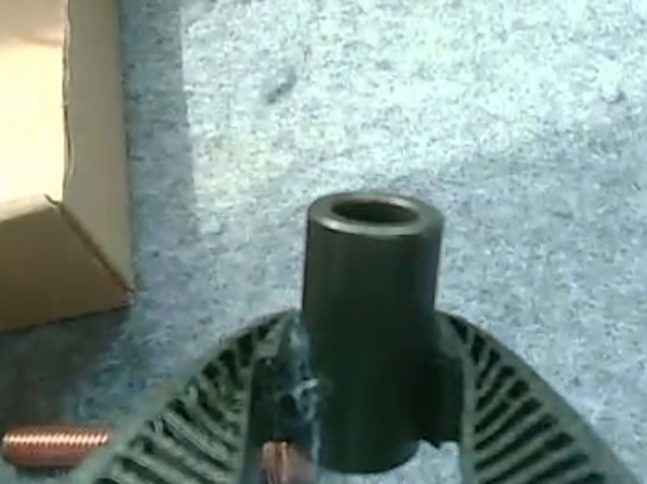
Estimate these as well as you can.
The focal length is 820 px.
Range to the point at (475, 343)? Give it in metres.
0.119 m

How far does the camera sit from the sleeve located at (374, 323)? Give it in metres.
0.112 m

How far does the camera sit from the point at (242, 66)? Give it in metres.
0.259 m

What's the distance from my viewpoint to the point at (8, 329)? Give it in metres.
0.224 m

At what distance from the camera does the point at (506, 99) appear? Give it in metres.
0.242 m

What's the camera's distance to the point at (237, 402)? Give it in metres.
0.108 m

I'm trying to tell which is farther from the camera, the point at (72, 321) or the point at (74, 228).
the point at (72, 321)

